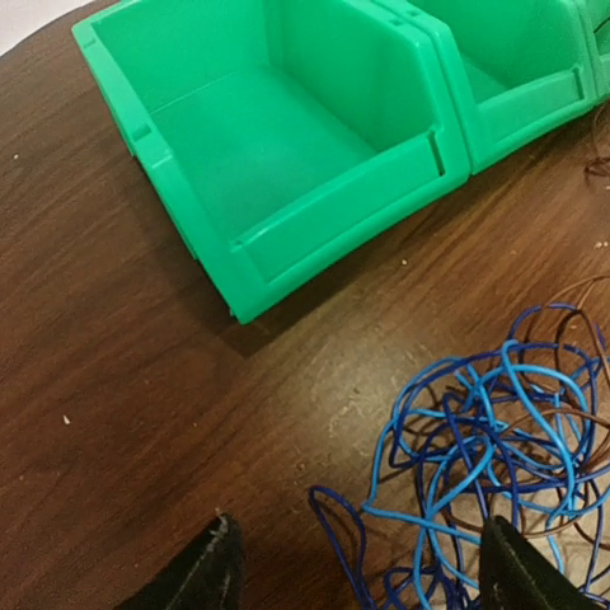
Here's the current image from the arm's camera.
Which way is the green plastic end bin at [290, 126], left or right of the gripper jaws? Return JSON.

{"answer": "left"}

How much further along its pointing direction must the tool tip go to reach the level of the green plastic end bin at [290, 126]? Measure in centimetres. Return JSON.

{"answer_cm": 18.4}

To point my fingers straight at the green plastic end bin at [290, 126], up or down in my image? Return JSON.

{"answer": "up"}

